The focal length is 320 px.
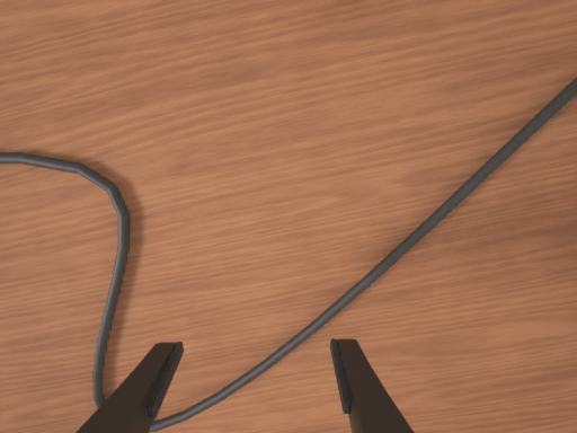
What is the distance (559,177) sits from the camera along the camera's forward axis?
0.141 meters

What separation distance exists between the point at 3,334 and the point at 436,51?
24.7cm

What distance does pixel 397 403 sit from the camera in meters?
0.177

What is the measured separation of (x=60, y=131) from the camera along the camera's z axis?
137 millimetres

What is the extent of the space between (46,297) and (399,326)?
7.06 inches

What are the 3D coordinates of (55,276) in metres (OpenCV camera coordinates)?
(-0.115, 0.030, 0.156)

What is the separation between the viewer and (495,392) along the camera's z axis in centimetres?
17.4

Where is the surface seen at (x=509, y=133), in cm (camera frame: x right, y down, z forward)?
(9.5, -3.5, 13.6)

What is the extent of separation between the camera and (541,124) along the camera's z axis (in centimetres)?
13.0

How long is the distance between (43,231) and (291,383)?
146mm

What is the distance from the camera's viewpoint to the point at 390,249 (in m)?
0.151

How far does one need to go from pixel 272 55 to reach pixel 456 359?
0.175 meters

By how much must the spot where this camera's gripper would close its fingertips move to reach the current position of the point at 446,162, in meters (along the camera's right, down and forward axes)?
(0.080, -0.068, 0.030)

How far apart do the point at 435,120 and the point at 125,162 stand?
0.135 m

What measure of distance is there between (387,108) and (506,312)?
119 mm

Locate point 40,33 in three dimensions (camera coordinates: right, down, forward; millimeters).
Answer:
(-99, -73, 126)

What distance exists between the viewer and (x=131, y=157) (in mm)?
140

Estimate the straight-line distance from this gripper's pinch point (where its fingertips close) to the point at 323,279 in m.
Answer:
0.056

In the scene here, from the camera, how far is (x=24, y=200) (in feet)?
0.478

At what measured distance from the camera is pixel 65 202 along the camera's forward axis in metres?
0.146

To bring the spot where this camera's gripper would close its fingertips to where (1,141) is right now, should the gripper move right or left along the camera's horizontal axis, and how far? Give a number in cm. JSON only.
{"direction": "left", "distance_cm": 11.4}

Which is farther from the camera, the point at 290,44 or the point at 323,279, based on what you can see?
the point at 323,279
